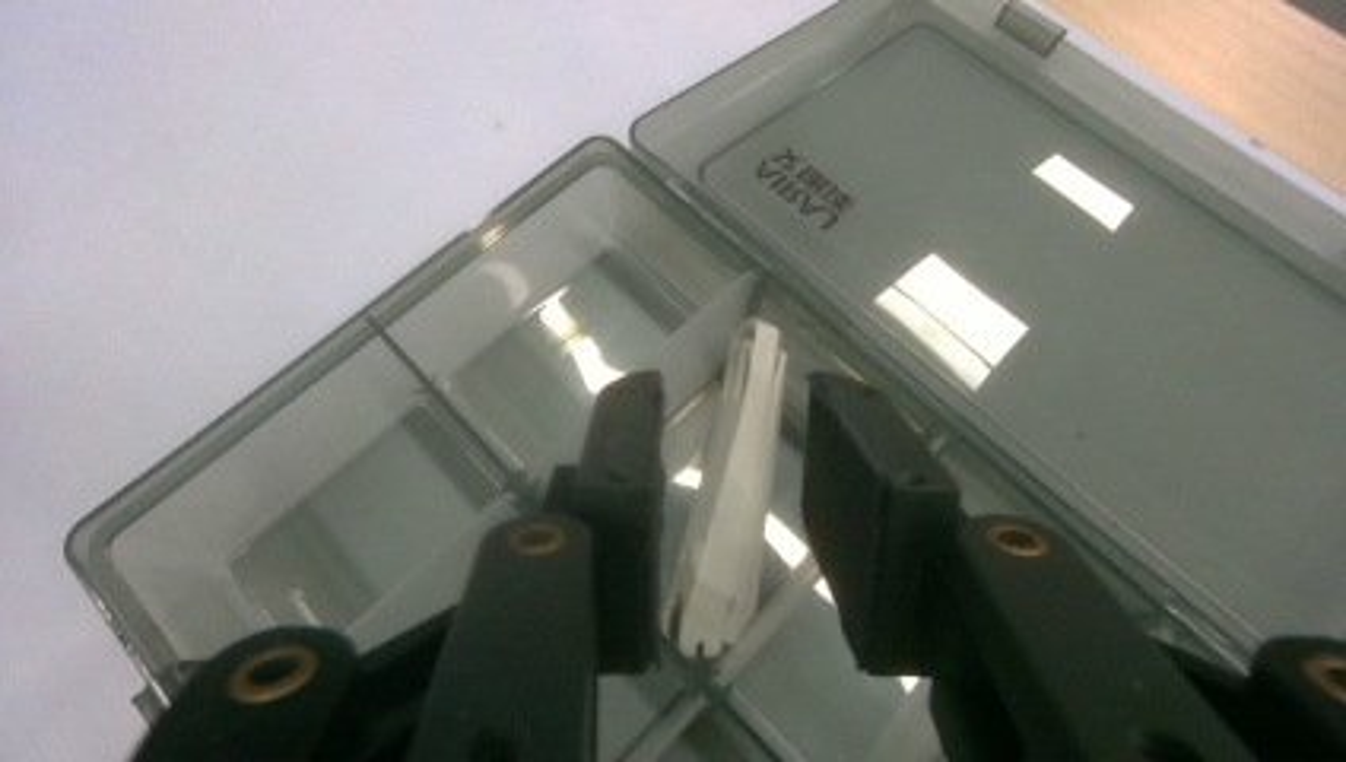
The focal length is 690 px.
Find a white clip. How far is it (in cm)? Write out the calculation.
Pixel: (728, 490)
Edge pixels: (698, 659), (780, 330)
Size in the image = sqrt((780 - 698)^2 + (659 - 330)^2) = 339 px
Real size ≈ 6.9 cm
Distance = focal length * real size / size in the image = 690 * 6.9 / 339 = 14.0 cm
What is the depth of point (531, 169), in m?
0.201
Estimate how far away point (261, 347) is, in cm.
17.9
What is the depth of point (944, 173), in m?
0.196
